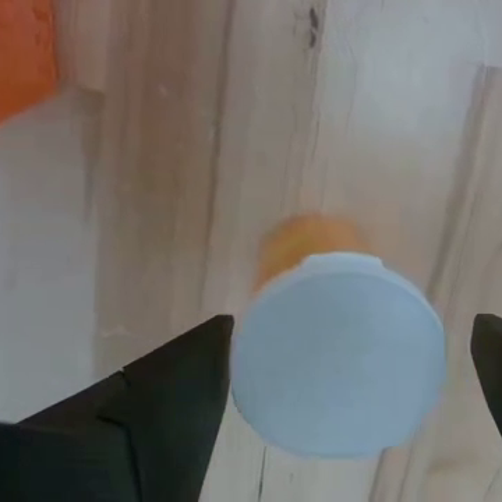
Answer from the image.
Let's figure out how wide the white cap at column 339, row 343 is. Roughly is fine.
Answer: about 4cm
